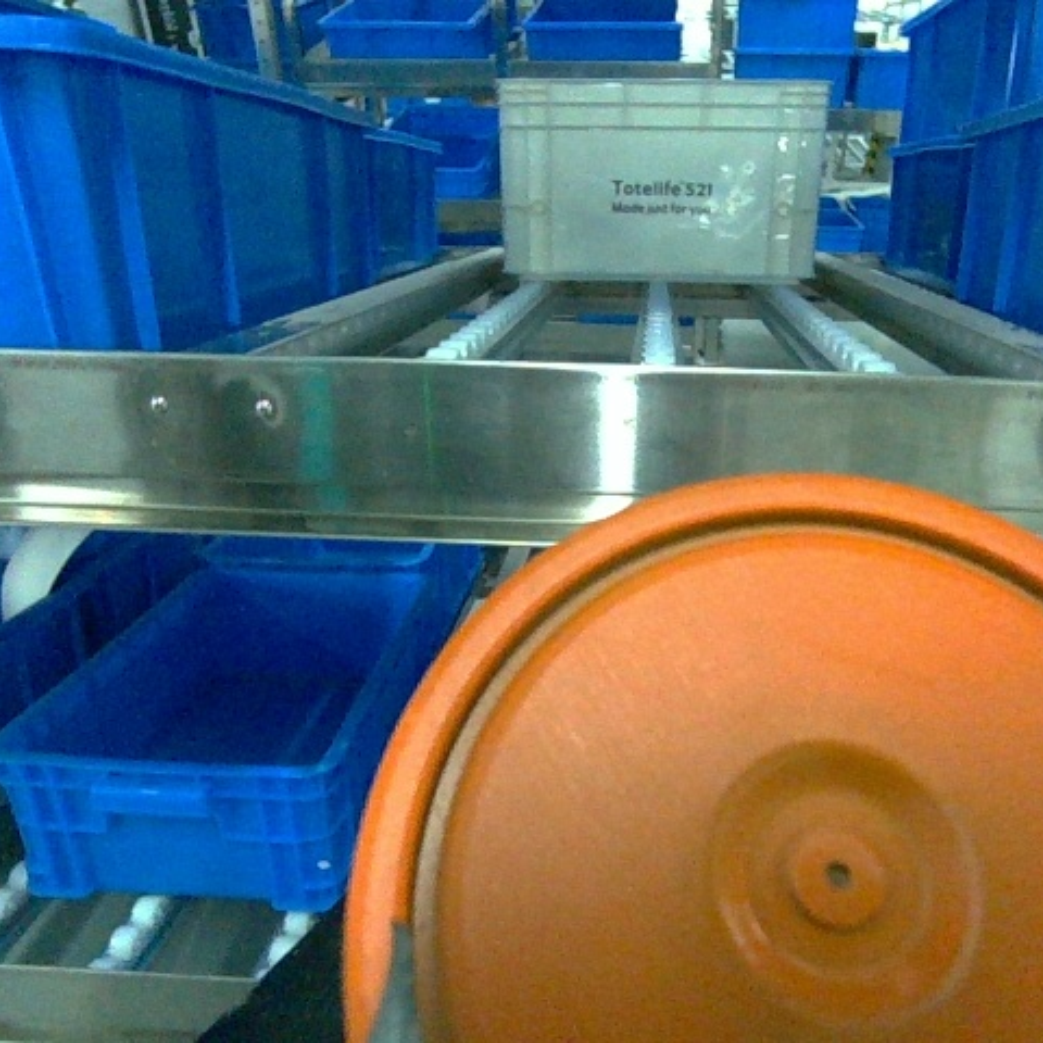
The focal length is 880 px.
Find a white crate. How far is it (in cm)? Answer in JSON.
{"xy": [648, 179], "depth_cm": 102.9}
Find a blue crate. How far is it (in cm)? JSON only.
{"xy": [177, 781], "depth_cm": 75.4}
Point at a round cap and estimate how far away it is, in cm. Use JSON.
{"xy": [794, 759], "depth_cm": 10.7}
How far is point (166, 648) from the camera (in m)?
1.051
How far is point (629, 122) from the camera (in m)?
1.005
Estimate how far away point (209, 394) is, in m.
0.447
